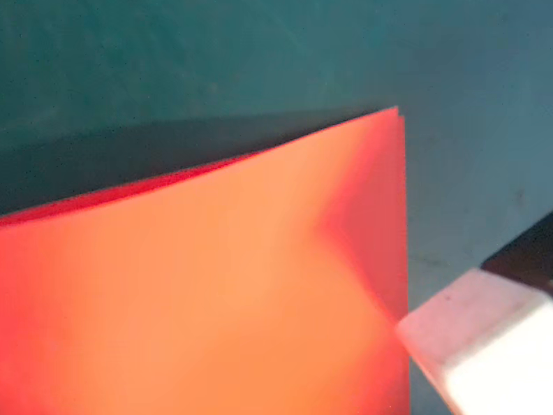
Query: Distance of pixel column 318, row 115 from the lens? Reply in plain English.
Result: Relative to the camera, pixel column 318, row 115 sits at a depth of 0.10m.
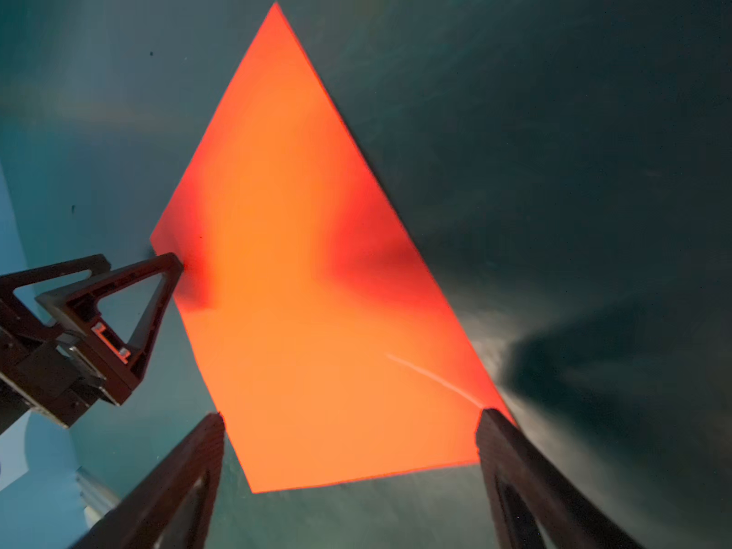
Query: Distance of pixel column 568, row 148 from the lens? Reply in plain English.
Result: Relative to the camera, pixel column 568, row 148 sits at a depth of 0.09m.
